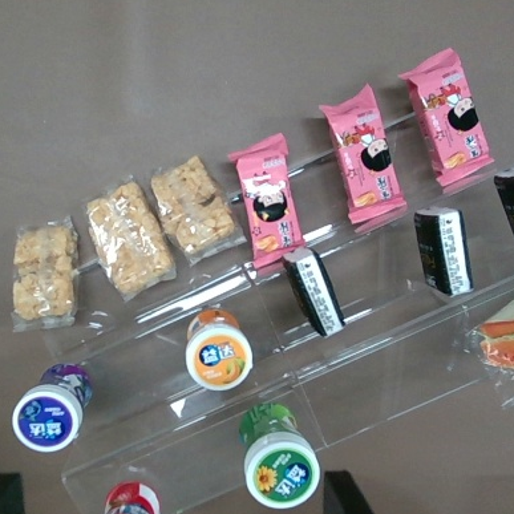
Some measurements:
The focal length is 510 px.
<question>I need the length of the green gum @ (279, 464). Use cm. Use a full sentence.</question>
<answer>At full length, the green gum @ (279, 464) measures close to 8.9 cm.</answer>
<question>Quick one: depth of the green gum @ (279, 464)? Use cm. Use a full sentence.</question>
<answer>The range from the camera to the green gum @ (279, 464) is 37.3 cm.</answer>
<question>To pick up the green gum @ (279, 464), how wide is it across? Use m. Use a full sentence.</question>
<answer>The true width of the green gum @ (279, 464) is 0.053 m.</answer>
